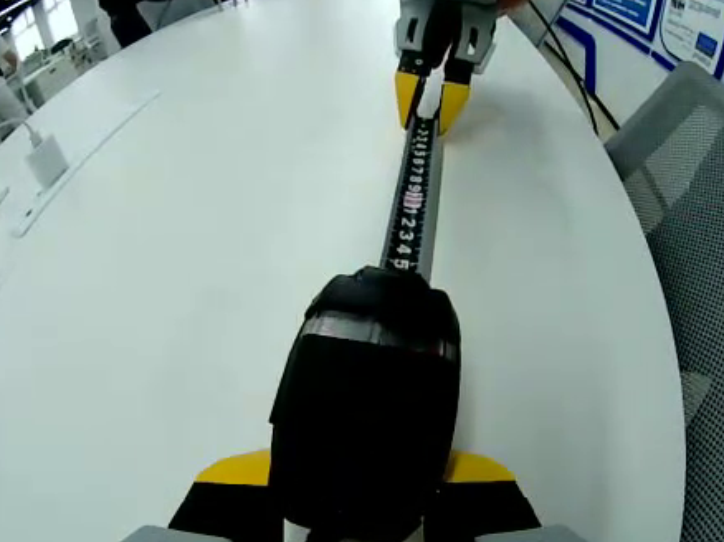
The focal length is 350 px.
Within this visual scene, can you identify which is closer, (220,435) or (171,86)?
(220,435)

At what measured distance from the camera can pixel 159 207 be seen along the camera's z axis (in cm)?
24.4

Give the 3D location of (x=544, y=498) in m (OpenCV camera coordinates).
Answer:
(0.084, 0.103, 0.119)

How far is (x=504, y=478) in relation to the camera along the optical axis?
0.082 meters

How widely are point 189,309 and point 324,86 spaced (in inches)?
11.78

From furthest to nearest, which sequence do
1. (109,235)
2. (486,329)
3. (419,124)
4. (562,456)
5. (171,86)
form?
1. (171,86)
2. (419,124)
3. (109,235)
4. (486,329)
5. (562,456)

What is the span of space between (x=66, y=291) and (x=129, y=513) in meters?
0.172

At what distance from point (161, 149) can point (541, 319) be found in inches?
14.33

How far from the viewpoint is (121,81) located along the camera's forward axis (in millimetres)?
503

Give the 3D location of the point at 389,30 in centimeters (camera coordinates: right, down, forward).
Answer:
(4.9, -45.1, 54.2)

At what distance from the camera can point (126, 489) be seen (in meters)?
0.120

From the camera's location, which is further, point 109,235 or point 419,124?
point 419,124

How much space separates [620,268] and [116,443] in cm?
33.4

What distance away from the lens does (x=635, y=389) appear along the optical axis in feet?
0.481

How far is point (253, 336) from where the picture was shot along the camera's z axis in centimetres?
17.8

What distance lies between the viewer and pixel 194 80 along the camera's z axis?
42.3cm

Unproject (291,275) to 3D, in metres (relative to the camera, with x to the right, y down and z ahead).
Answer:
(-0.041, 0.002, 0.201)

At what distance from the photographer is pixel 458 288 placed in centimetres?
19.2

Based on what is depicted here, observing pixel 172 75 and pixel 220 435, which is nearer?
pixel 220 435

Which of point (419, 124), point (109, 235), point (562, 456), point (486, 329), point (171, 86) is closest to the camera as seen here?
point (562, 456)

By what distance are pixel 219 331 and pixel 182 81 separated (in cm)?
45.5

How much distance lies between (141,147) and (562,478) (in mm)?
449

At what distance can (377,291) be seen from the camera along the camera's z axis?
0.083 meters
